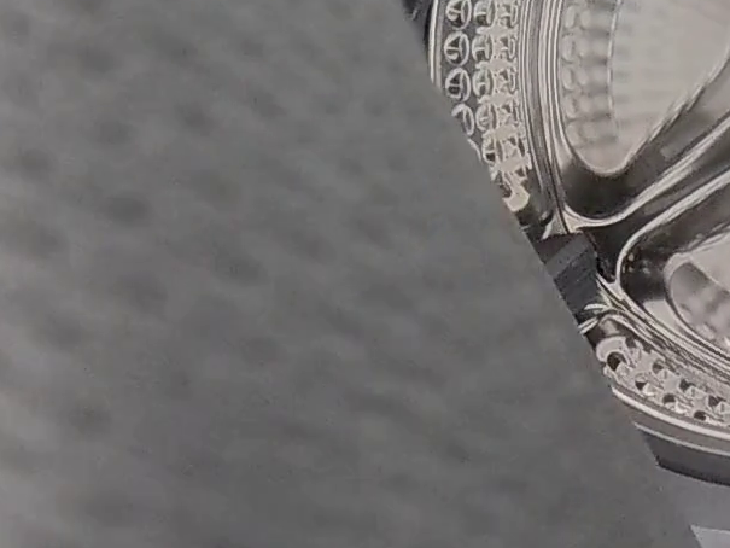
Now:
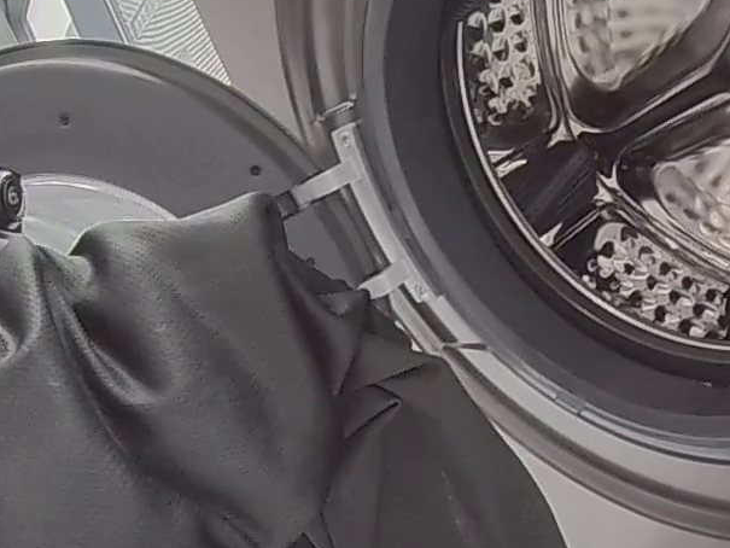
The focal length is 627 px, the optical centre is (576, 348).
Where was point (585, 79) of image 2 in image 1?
[581, 162]
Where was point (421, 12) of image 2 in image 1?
out of view
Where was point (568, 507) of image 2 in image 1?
out of view
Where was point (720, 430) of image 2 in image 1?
out of view
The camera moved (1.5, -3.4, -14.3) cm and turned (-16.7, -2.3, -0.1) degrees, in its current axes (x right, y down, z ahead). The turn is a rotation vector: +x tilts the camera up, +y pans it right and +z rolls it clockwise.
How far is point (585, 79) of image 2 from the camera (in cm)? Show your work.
Match in image 1: (581, 162)
Lens distortion: too large to triangulate
Depth by eye ≈ 59.6 cm
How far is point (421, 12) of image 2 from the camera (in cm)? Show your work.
Match in image 1: out of view, so can't triangulate
Depth by eye ≈ 31.3 cm
